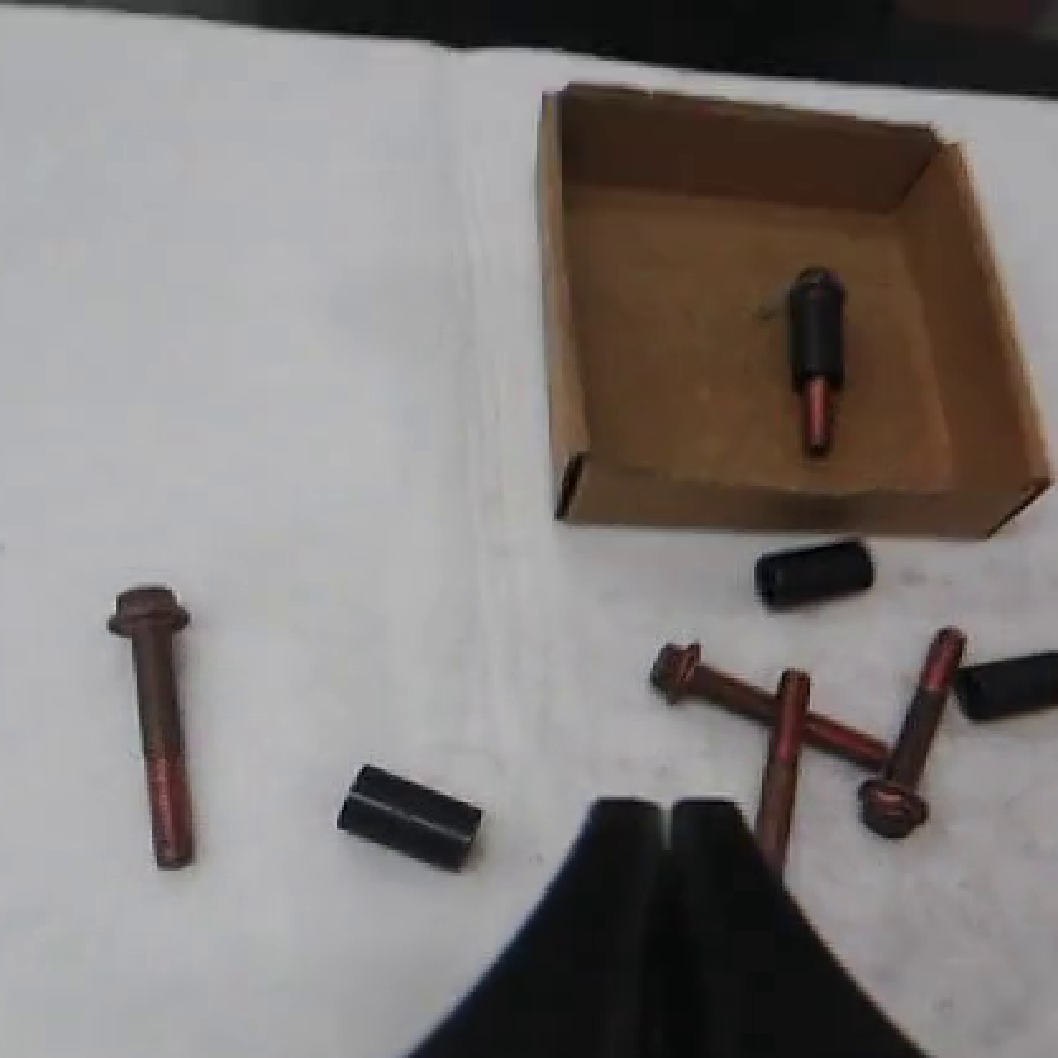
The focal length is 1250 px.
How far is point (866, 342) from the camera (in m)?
0.451
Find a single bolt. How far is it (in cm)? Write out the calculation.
Location: (155, 722)
Endpoints: (148, 585), (152, 851)
Size in the image = √((152 − 148)² + (851 − 585)²) = 266 px
Physical size ≈ 7.0 cm
Distance from the camera = focal length × physical size ÷ size in the image = 1250 × 7.0 ÷ 266 = 32.9 cm
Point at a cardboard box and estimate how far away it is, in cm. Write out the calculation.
Location: (606, 304)
Endpoints: (545, 304), (1013, 318)
Size in the image = √((1013 − 545)² + (318 − 304)²) = 468 px
Physical size ≈ 15.6 cm
Distance from the camera = focal length × physical size ÷ size in the image = 1250 × 15.6 ÷ 468 = 41.7 cm
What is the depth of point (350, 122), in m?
0.450
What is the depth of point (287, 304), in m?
0.406
